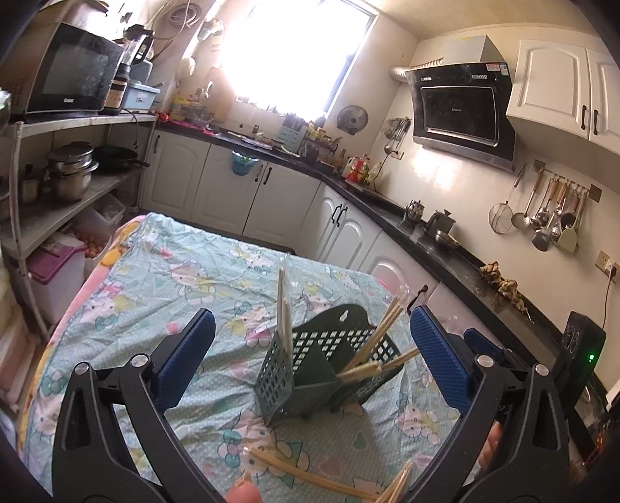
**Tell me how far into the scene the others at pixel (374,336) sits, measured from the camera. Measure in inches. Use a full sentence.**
Looking through the camera, the others at pixel (374,336) are about 10.8 inches away.

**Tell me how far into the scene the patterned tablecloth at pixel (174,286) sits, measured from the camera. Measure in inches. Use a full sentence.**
Looking through the camera, the patterned tablecloth at pixel (174,286) is about 15.3 inches away.

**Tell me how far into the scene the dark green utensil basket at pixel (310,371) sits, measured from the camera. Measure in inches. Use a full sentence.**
Looking through the camera, the dark green utensil basket at pixel (310,371) is about 11.0 inches away.

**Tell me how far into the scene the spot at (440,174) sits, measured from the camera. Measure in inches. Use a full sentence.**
Looking through the camera, the spot at (440,174) is about 54.6 inches away.

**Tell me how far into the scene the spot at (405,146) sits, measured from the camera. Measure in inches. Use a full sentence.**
Looking through the camera, the spot at (405,146) is about 69.7 inches away.

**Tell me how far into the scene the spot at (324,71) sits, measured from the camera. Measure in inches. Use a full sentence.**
Looking through the camera, the spot at (324,71) is about 72.3 inches away.

